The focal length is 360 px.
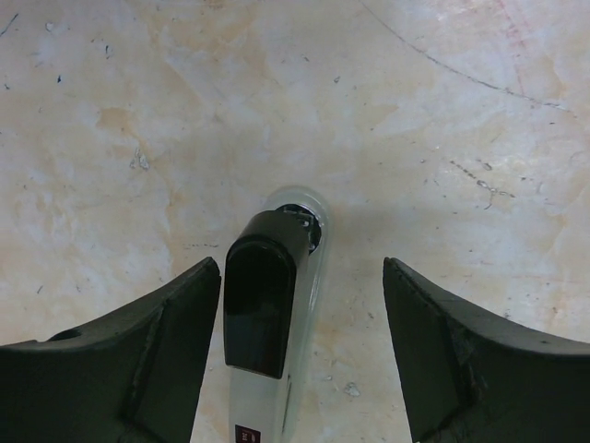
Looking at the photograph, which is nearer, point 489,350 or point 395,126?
point 489,350

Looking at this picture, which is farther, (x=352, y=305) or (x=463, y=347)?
(x=352, y=305)

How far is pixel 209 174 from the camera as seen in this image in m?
0.188

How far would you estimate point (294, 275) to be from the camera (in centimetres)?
12.9

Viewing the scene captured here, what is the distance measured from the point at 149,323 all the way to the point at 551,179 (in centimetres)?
16.8

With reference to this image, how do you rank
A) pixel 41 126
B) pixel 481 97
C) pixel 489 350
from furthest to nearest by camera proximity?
pixel 41 126
pixel 481 97
pixel 489 350

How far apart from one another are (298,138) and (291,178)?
20 mm

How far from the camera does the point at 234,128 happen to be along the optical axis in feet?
0.587

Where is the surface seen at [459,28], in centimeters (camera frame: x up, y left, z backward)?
(8.1, -6.7, -14.9)

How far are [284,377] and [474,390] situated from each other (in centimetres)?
9.8

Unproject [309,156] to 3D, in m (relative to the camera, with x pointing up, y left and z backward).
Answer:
(0.032, -0.005, -0.175)

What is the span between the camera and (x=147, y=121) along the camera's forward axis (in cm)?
18.7

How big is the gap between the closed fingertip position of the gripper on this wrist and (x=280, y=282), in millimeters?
22

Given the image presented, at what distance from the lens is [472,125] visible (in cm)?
15.7

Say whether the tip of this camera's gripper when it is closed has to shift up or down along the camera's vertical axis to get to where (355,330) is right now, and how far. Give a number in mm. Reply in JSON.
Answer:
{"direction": "down", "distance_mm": 39}

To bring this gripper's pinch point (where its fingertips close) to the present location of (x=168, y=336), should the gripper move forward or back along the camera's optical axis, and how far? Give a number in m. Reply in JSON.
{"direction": "back", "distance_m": 0.056}

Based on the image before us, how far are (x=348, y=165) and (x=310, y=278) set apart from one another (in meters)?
0.062

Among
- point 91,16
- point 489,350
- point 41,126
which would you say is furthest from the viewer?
point 41,126

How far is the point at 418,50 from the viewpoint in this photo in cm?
15.4

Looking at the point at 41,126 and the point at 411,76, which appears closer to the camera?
the point at 411,76

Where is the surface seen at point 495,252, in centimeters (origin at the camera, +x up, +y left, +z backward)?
(-1.4, -9.2, -16.8)

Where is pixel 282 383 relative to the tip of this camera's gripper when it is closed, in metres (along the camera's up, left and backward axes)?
(-0.050, 0.008, -0.006)

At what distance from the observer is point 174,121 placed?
18.4cm

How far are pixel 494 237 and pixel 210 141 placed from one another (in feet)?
0.476

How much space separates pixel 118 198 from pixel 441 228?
173 millimetres

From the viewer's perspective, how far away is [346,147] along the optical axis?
170mm

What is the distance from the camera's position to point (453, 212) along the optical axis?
0.550 ft
